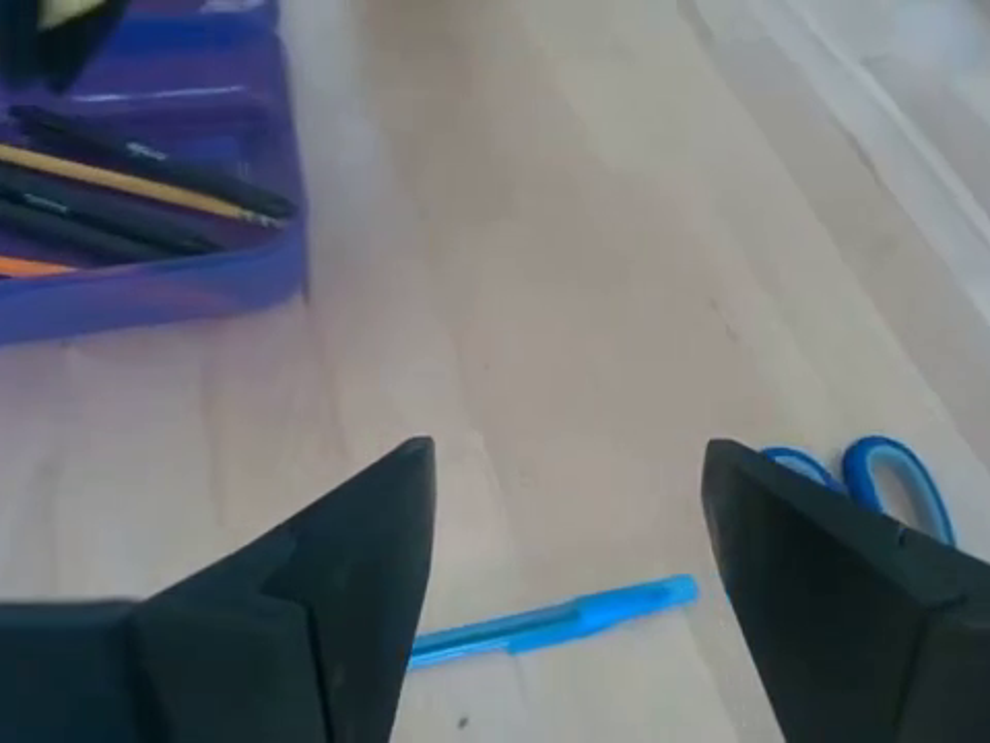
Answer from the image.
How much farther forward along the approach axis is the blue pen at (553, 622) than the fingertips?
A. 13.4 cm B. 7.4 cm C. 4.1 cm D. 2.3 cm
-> B.
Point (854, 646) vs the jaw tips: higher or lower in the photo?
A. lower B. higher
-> A.
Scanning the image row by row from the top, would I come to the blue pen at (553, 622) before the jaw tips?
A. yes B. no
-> B.
